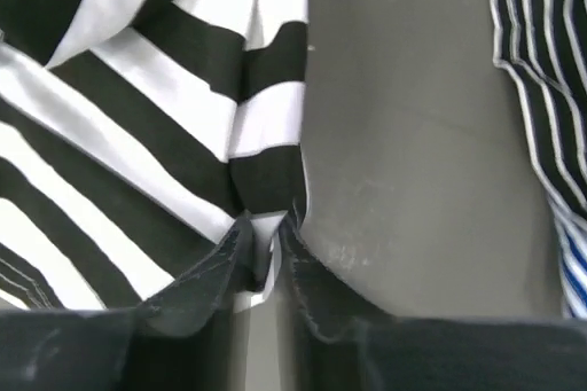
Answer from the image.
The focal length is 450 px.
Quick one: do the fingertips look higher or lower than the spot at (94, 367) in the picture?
Higher.
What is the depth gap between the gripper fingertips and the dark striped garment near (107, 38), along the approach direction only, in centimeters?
About 4.5 centimeters.
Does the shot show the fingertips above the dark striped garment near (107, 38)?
No.
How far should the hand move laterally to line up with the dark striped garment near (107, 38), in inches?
Left: 2.0 inches.
